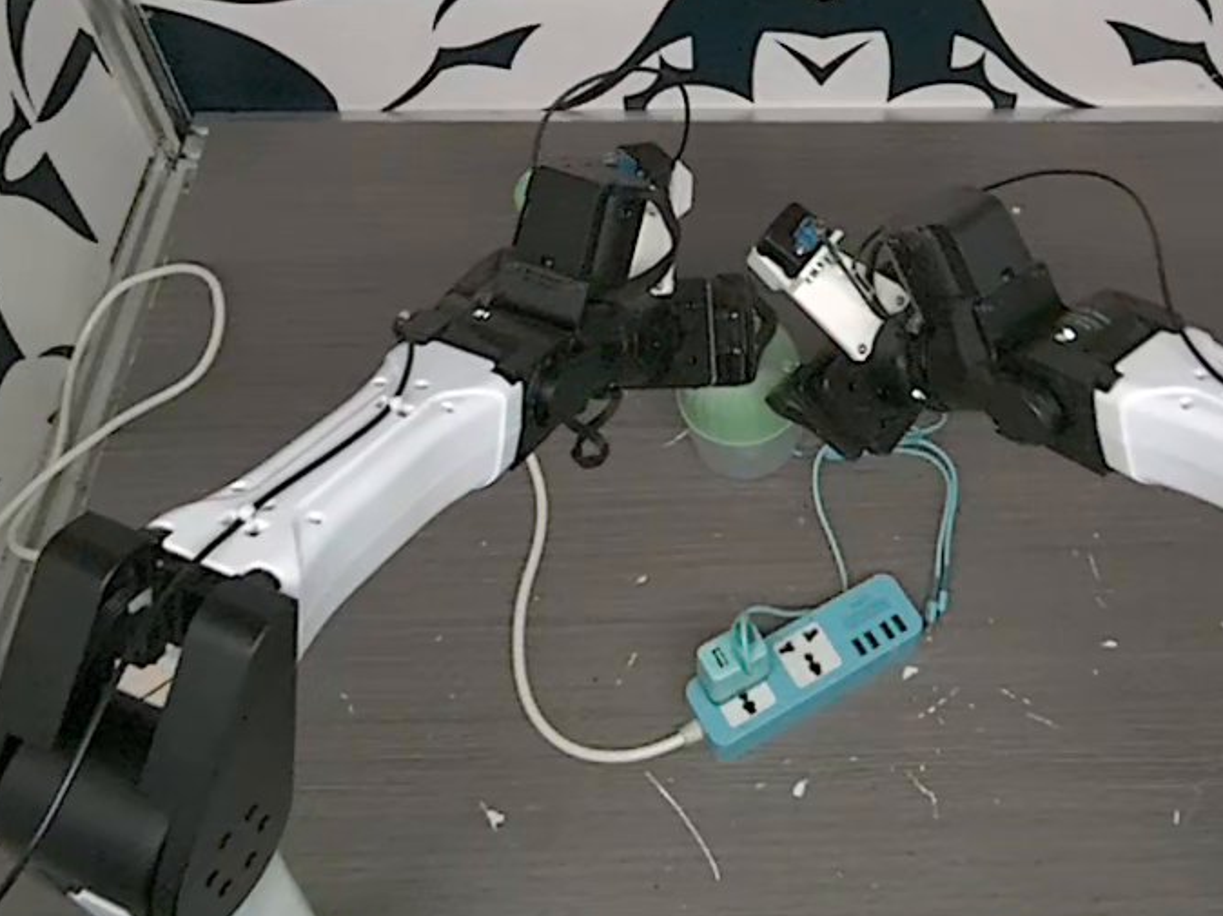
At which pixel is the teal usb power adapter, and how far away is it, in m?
(728, 664), 0.829 m
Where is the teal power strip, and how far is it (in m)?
(853, 641), 0.887 m
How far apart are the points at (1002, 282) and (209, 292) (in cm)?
65.9
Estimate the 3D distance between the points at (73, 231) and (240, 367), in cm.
21.6
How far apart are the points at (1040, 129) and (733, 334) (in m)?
0.543
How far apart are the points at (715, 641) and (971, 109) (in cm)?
59.8
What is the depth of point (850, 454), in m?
0.816
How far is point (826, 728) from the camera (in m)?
0.876
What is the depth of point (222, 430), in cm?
101.4
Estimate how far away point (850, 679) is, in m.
0.878
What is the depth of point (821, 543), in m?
0.952
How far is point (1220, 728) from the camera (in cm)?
88.1
